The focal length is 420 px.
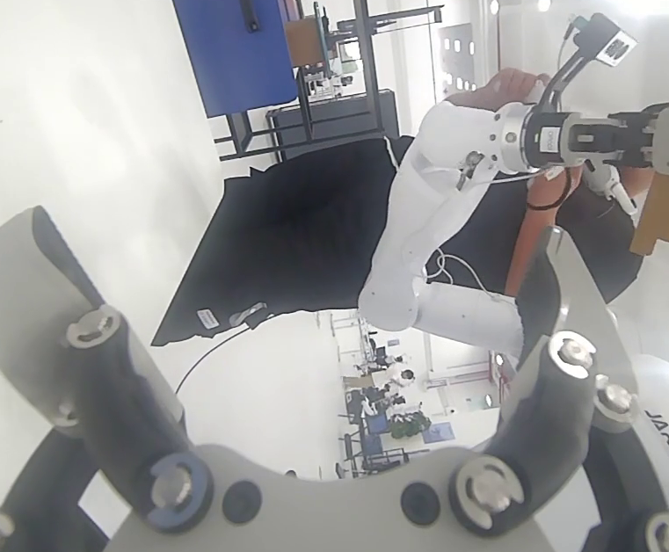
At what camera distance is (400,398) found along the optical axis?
250.15 inches

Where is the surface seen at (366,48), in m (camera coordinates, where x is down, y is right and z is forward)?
(-1.029, 0.145, 1.785)

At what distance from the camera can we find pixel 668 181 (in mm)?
354

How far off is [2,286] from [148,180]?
0.410m

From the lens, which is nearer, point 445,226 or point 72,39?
point 72,39

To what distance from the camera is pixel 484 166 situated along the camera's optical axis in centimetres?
47.7

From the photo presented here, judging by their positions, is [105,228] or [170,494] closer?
[170,494]

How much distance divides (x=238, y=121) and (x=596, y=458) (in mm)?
2085

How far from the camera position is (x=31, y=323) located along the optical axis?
7.5 cm

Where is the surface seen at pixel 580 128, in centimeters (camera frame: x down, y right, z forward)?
(-13.8, 23.5, 37.9)

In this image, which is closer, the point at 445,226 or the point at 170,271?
the point at 170,271

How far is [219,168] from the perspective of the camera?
71.1cm

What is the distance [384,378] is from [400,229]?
19.493 ft

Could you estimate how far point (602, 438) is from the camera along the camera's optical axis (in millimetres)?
80

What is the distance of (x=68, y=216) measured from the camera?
0.308 metres

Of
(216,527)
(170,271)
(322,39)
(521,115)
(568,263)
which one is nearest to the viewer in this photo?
(216,527)

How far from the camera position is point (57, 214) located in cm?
29.7

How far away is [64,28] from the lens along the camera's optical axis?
319 millimetres

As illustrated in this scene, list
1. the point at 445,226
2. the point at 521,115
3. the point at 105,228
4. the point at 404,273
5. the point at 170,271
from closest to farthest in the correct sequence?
the point at 105,228, the point at 521,115, the point at 170,271, the point at 445,226, the point at 404,273

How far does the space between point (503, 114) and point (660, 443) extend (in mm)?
361

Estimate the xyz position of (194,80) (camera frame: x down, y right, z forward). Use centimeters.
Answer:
(-31.2, -22.6, 63.5)

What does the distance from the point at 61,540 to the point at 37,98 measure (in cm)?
32.1

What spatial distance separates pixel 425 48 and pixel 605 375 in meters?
7.080
